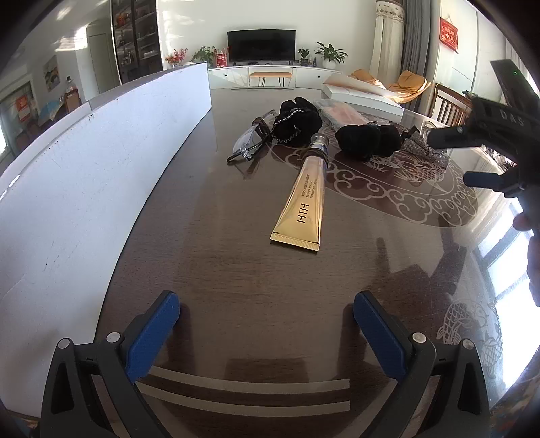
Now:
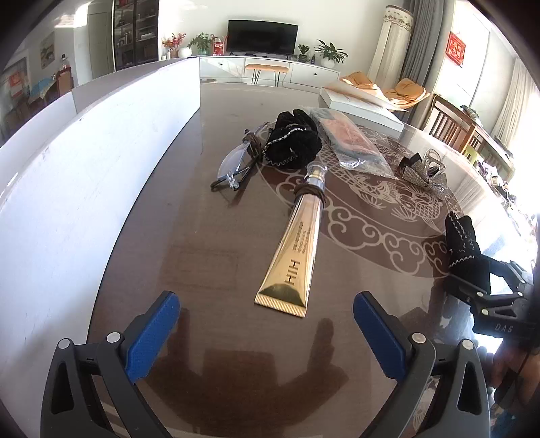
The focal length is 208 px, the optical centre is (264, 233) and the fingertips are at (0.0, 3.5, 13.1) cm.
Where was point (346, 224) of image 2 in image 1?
[351, 182]
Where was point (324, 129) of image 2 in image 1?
[325, 115]
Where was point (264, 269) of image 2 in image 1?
[278, 215]
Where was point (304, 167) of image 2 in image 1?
[309, 140]
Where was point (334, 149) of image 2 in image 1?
[336, 128]
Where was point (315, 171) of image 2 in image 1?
[317, 140]
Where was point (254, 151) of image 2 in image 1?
[263, 132]
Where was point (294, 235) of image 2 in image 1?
[302, 184]
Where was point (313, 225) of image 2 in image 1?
[319, 177]
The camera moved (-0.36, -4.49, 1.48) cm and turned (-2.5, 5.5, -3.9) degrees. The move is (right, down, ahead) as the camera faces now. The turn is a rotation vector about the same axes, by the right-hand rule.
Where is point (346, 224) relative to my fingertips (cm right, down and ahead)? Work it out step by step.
Same point in image 1: (351, 182)
Lens distortion: too large to triangulate
Depth by eye ≈ 17.7 cm
Right of the camera ≈ 7.4 cm
Down from the camera ≈ -0.8 cm
From the fingertips = (right, down, depth) - fingertips = (7.4, -0.8, 17.7) - (0.0, 3.5, 13.1) = (7.4, -4.3, 4.6) cm
Between the fingers? no
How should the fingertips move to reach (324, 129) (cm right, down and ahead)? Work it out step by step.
Same point in image 1: (325, 115)
Lens distortion: too large to triangulate
Depth by eye ≈ 27.2 cm
Right of the camera ≈ 8.9 cm
Down from the camera ≈ -15.5 cm
From the fingertips = (right, down, depth) - fingertips = (8.9, -15.5, 27.2) - (0.0, 3.5, 13.1) = (8.9, -19.0, 14.1) cm
Between the fingers? no
